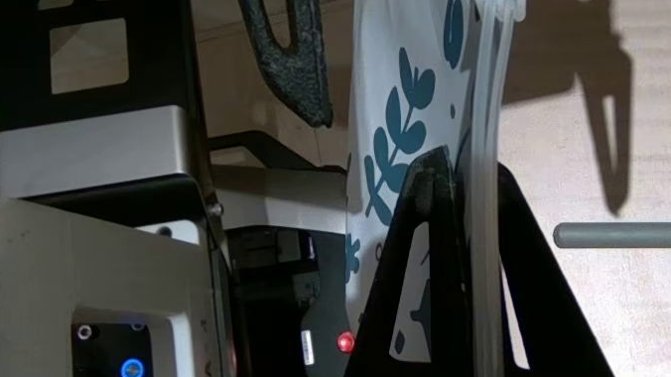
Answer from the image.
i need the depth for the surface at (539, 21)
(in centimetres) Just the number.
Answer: 29.9
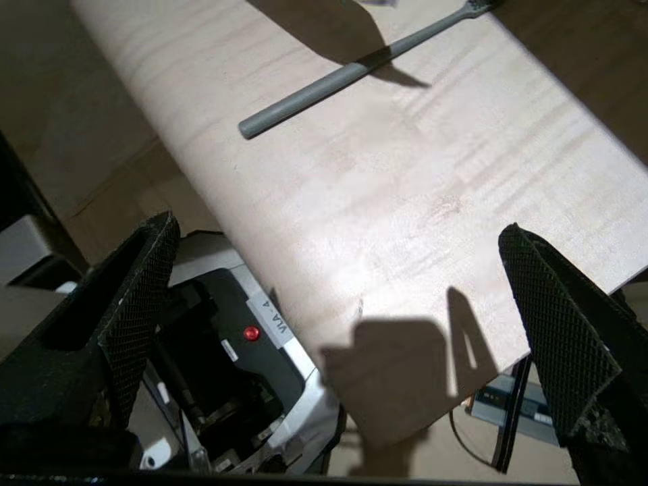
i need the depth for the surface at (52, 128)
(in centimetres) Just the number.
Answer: 116.5
